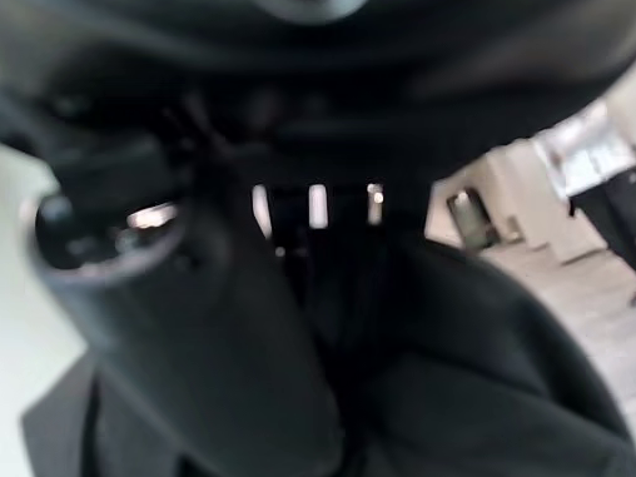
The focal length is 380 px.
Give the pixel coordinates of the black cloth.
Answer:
(471, 432)

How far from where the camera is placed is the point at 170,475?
0.290 feet

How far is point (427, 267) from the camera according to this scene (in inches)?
3.86

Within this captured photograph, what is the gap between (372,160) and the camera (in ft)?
0.24

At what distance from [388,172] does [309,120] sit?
0.02m

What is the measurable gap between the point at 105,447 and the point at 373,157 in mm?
93

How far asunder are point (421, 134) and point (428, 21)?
1.9 cm

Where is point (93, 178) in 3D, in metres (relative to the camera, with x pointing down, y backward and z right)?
(-0.009, -0.064, -0.036)

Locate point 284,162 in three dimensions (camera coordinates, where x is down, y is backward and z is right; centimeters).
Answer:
(-1.4, -7.2, -0.6)

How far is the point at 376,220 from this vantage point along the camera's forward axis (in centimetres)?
10.2

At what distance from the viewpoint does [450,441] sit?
8.4 centimetres

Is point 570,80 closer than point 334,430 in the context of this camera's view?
Yes

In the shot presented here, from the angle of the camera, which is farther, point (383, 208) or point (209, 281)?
point (383, 208)

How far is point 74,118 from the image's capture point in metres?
0.07

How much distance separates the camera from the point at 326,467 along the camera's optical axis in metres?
0.08

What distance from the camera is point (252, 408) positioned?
7.4 cm
